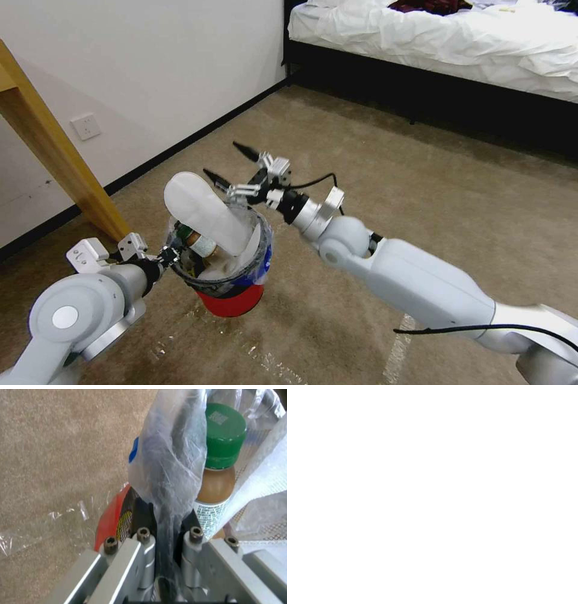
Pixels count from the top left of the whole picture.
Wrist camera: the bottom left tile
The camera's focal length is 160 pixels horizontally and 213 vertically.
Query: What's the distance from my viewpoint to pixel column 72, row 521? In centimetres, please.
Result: 44.3 centimetres
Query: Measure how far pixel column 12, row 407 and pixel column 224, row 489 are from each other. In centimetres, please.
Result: 50.9 centimetres
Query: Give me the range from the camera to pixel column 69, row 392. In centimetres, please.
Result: 48.7 centimetres
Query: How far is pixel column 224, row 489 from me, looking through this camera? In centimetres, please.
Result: 15.1 centimetres
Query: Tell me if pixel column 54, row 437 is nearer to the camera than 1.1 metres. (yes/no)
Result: Yes
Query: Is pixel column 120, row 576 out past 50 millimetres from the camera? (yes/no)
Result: Yes
